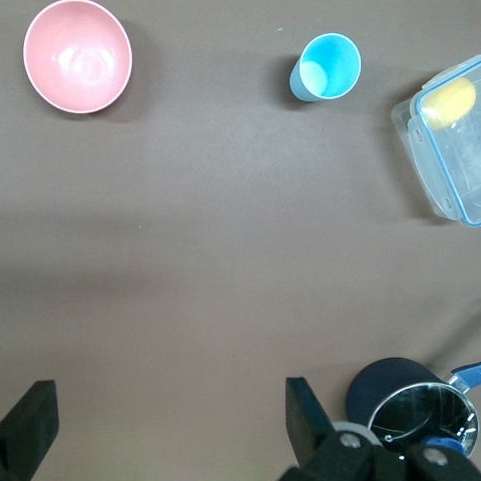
How wide does the hand have to open to take the cup at pixel <327, 70>? Use m. Tell me briefly.
Answer: About 0.08 meters, judging by the image.
